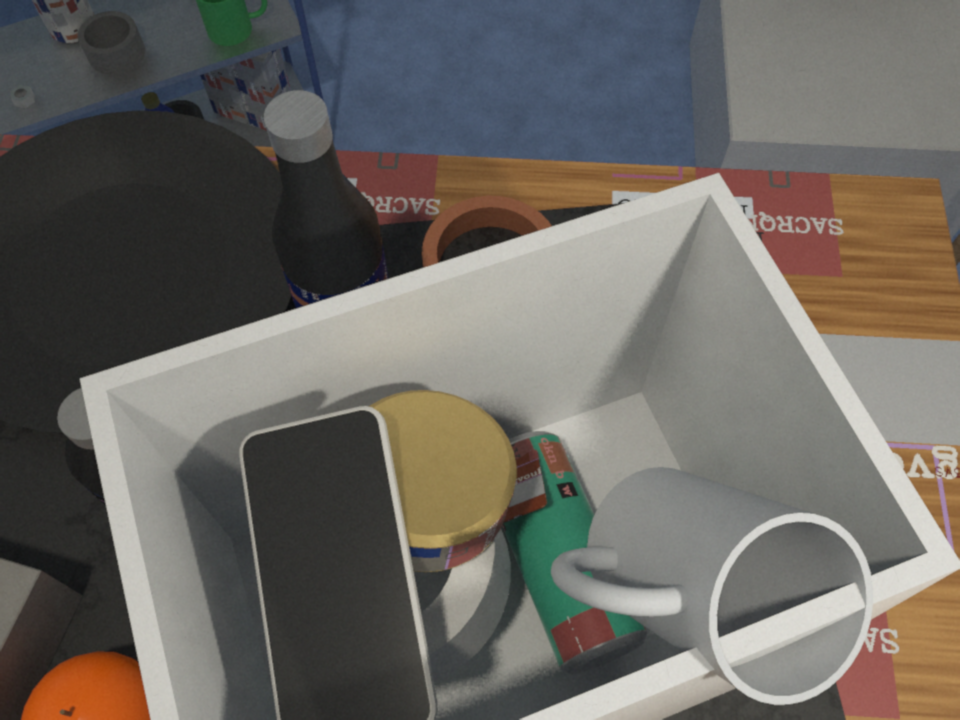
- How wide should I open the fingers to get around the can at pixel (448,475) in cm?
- approximately 5.8 cm
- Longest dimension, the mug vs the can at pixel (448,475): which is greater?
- the mug
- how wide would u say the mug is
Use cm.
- approximately 6.6 cm
